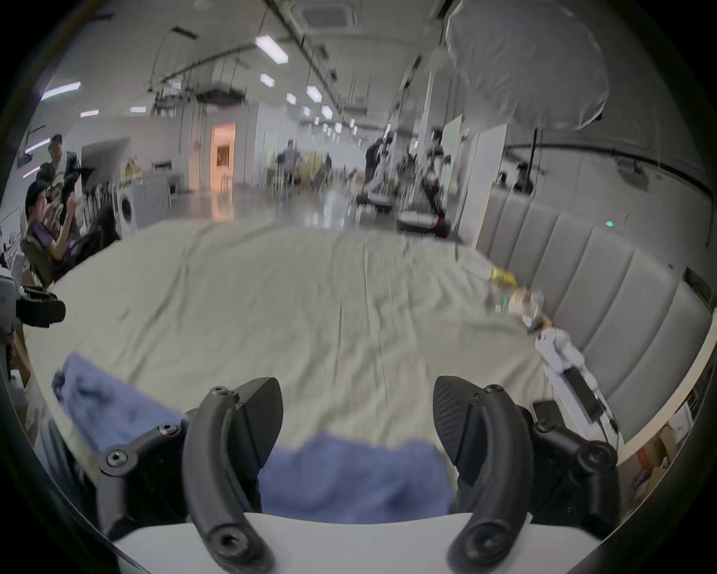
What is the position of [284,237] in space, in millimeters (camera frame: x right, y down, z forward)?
(-301, -200, 810)

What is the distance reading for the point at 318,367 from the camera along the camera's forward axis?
320mm

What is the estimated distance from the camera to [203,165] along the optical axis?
512.6 cm

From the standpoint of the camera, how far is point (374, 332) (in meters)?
0.410

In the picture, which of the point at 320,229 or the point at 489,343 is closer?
the point at 489,343

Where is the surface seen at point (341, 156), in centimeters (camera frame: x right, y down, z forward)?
(-56.2, -425.7, 609.2)

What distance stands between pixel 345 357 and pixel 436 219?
103.02 inches

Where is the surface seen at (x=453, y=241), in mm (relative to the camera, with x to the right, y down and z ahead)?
(1472, -697, 3025)

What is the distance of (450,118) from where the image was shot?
13.705ft

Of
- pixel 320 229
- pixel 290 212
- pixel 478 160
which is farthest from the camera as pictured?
pixel 290 212

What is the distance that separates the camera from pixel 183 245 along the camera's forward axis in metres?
0.640

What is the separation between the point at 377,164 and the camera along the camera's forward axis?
3578 millimetres

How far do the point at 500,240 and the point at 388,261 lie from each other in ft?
1.842

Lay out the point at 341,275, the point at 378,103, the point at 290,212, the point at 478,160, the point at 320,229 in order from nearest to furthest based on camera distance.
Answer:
the point at 341,275 < the point at 320,229 < the point at 478,160 < the point at 290,212 < the point at 378,103

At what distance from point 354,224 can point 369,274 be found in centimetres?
281.0

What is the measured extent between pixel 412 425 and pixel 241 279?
507 millimetres

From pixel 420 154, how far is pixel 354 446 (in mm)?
2897

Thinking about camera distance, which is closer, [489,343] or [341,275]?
[489,343]

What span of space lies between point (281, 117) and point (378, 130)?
10.975ft

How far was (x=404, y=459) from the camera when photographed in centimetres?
20.6

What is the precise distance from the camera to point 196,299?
1.310 feet

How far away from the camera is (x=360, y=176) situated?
6039 mm
